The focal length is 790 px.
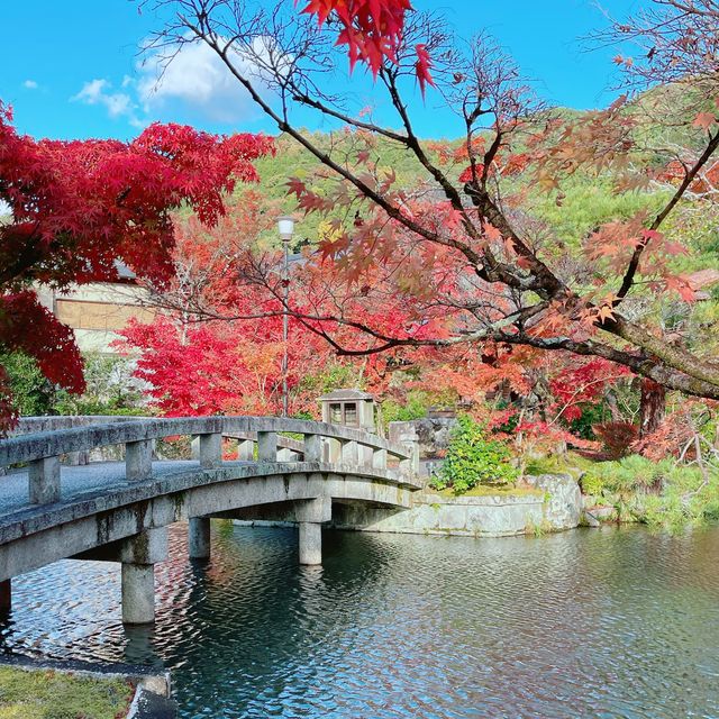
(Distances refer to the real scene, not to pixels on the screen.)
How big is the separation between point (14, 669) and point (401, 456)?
1087cm

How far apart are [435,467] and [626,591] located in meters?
5.85

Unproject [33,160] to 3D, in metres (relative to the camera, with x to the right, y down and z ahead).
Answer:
(-2.98, -1.82, 7.19)

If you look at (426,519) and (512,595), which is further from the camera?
(426,519)

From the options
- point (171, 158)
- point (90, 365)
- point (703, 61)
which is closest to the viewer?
point (703, 61)

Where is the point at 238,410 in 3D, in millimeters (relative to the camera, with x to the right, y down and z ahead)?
(-2664, 1128, 17375)

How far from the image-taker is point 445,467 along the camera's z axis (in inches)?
626

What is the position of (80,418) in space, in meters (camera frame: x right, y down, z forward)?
(-4.12, 0.87, 11.63)

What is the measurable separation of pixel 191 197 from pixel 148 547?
3939mm

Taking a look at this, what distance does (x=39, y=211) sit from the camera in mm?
7293

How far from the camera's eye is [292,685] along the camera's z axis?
7.72 m

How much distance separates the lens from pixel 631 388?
894 inches

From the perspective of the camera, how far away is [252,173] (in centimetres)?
941

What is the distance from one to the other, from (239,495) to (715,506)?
36.0 feet

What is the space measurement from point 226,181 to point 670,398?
14.7 metres

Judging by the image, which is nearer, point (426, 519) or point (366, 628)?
point (366, 628)

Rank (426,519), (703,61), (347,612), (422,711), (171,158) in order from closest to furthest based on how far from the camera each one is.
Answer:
(703,61) → (422,711) → (171,158) → (347,612) → (426,519)

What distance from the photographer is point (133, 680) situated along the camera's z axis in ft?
16.8

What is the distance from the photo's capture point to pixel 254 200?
2895cm

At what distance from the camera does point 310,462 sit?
1261 centimetres

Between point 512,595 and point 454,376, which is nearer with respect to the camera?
point 512,595

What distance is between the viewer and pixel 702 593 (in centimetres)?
1102

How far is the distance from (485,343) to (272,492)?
7000mm
